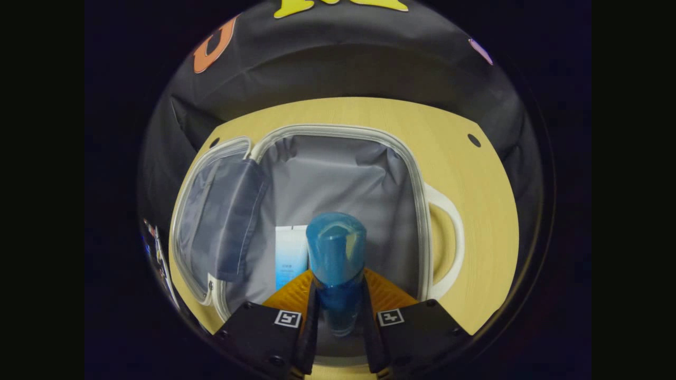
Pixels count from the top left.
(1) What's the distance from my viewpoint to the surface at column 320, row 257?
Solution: 96 mm.
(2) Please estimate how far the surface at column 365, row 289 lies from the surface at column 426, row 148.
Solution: 317 mm.
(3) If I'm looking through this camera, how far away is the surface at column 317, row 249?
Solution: 95 mm.
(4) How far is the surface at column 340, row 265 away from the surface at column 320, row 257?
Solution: 13 mm.
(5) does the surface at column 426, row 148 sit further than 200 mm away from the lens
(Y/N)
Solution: Y.
